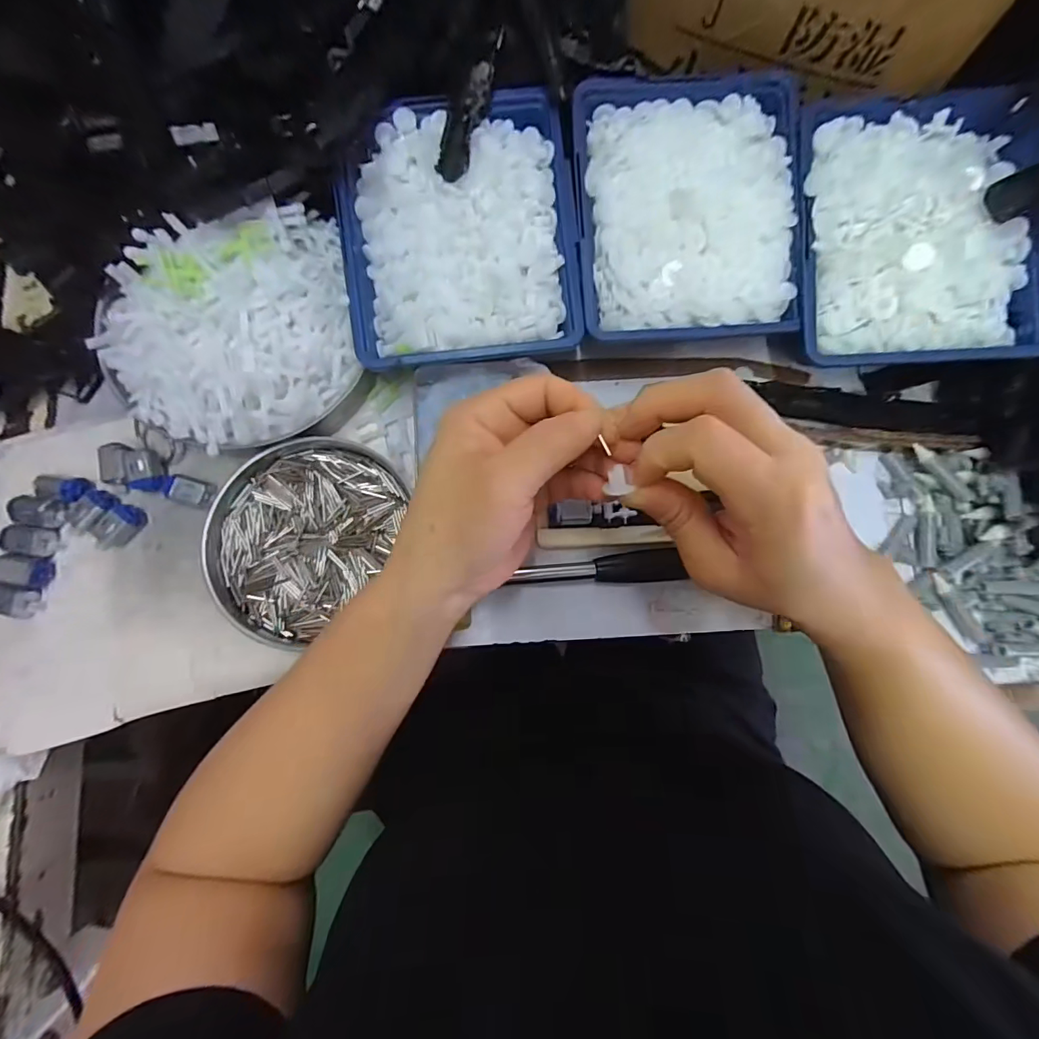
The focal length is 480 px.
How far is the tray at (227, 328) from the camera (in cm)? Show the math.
Opposite edges: (90, 340), (353, 338)
Actual size ~ 16.8 cm
Apparent size = sqrt((353 - 90)**2 + (340 - 338)**2) = 263 px
Depth = focal length * actual size / apparent size = 480 * 16.8 / 263 = 30.7 cm
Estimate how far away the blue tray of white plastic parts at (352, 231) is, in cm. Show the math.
Opposite edges: (440, 98), (440, 364)
Actual size ~ 16.8 cm
Apparent size = 364 - 98 = 266 px
Depth = focal length * actual size / apparent size = 480 * 16.8 / 266 = 30.3 cm
